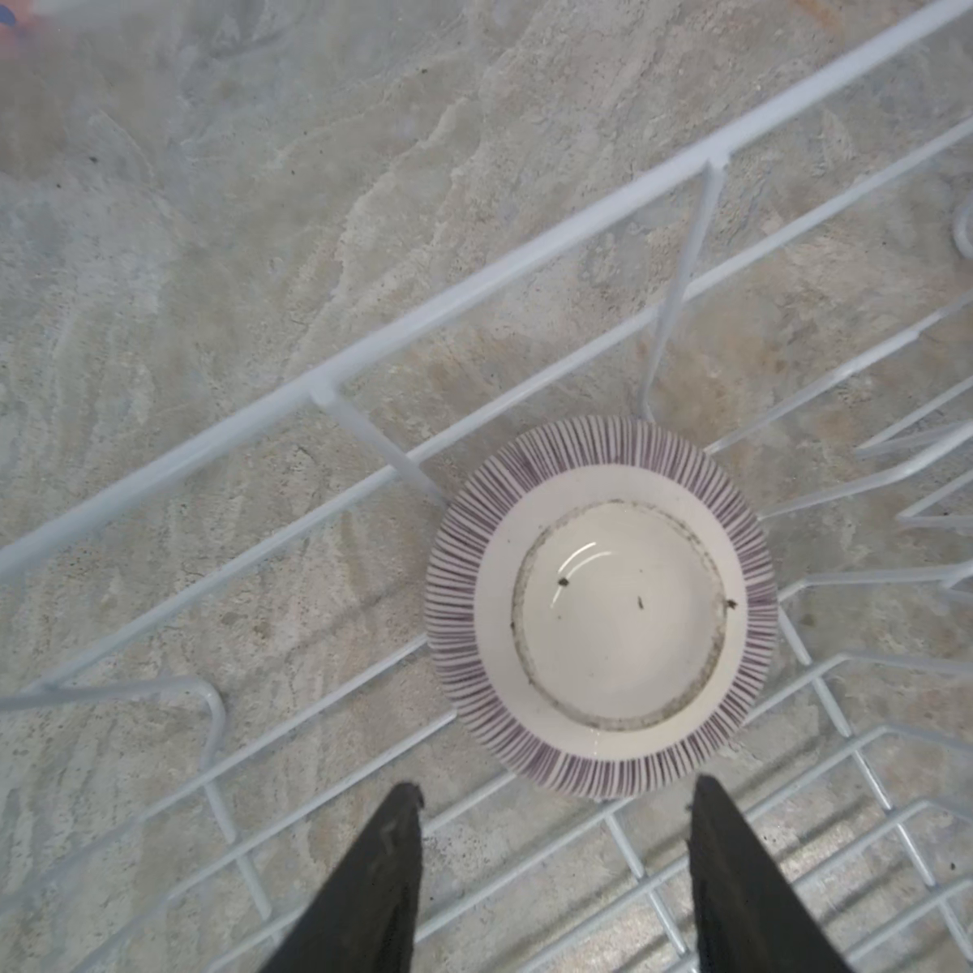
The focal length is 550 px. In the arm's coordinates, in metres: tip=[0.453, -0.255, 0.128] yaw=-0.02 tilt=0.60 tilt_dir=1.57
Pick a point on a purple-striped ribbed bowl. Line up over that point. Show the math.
Purple-striped ribbed bowl: pixel (599, 653)
Where the gripper would land: (544, 750)
Gap right in the image ≈ 0.013 m
Gap up in the image ≈ 0.021 m
Image right, in the arm's axes = (cos(yaw), sin(yaw)) = (cos(-0.02), sin(-0.02)) = (1.000, -0.020)
Image up, in the arm's axes = (-sin(yaw), cos(yaw)) = (0.020, 1.000)
Move = gap right × image right + gap up × image up = 0.013 × (1.000, -0.020) + 0.021 × (0.020, 1.000) = (0.013, 0.021) m
Goal = tip + move = (0.453, -0.255) + (0.013, 0.021) = (0.466, -0.234) m
Distance to move = √(0.013² + 0.021²) = 0.025 m
Lined up already (within 0.02 m)? 0.025 ≥ 0.02, so no
